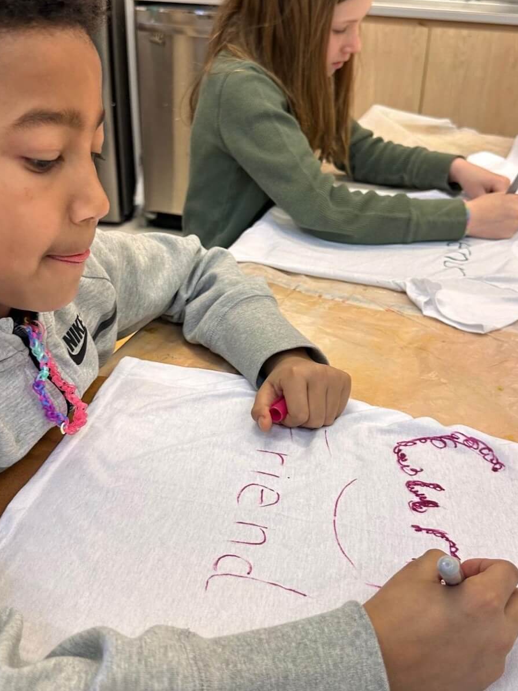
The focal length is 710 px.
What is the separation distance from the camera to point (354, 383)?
745 millimetres

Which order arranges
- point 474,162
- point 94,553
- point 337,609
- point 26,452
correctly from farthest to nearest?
point 474,162 → point 26,452 → point 94,553 → point 337,609

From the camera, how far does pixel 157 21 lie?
254 centimetres

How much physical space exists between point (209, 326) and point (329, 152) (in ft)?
2.26

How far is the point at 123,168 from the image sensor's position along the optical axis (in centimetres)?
280

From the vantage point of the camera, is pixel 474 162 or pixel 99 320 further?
pixel 474 162

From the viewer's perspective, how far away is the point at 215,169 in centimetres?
122

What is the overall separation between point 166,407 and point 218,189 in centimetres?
65

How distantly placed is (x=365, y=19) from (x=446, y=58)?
296 millimetres

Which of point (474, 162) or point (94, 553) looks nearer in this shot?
point (94, 553)

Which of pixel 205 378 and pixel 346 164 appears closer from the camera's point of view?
pixel 205 378

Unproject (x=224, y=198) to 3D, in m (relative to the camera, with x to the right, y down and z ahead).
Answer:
(-0.06, -0.26, 1.24)

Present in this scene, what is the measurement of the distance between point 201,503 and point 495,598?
0.74ft

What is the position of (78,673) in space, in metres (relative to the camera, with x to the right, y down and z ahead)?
(-0.09, 0.17, 0.38)

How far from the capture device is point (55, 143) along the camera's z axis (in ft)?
1.62

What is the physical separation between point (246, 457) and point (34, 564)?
19 centimetres

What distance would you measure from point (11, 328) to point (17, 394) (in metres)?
0.06

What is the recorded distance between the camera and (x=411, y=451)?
0.62m

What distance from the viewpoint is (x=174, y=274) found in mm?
839

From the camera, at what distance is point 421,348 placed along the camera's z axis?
82 centimetres

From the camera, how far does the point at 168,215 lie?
9.72ft

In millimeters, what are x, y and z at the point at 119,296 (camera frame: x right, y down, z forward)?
(-153, -54, 795)

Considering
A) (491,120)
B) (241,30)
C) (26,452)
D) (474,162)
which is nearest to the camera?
(26,452)
